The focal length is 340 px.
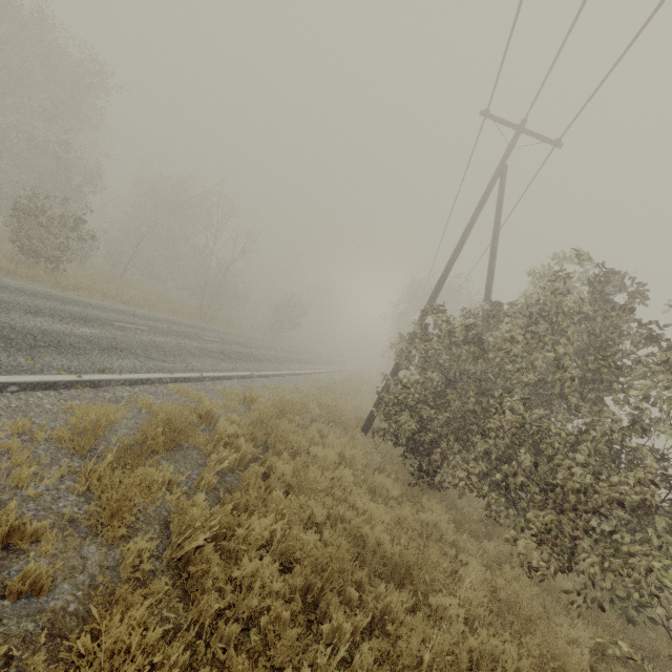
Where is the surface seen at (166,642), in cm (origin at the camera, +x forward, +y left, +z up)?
(267, 135, -243)

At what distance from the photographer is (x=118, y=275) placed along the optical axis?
2728 cm

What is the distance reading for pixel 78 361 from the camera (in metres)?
6.60

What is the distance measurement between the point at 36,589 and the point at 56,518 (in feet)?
2.72

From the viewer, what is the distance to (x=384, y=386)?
1155cm

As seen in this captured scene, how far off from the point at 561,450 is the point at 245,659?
504 centimetres

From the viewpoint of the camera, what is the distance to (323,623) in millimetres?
3496

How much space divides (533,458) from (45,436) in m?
7.65

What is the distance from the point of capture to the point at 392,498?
7152mm

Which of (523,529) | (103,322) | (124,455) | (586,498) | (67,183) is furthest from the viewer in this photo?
(67,183)

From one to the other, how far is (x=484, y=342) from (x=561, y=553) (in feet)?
15.3

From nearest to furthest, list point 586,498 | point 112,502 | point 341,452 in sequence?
point 112,502
point 586,498
point 341,452

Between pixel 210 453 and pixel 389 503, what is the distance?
3.51 meters

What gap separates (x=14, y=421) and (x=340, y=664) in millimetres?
4655

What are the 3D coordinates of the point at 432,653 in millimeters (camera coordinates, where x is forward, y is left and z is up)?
(3104, -887, -2934)

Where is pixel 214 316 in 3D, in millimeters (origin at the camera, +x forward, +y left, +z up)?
(26625, 9610, 1539)

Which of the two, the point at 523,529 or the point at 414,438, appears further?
the point at 414,438

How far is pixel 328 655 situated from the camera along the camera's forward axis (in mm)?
3066

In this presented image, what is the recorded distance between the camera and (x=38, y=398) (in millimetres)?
5016

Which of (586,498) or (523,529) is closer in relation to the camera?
(586,498)

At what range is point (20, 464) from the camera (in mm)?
3605

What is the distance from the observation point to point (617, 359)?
240 inches

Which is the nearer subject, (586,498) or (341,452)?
(586,498)
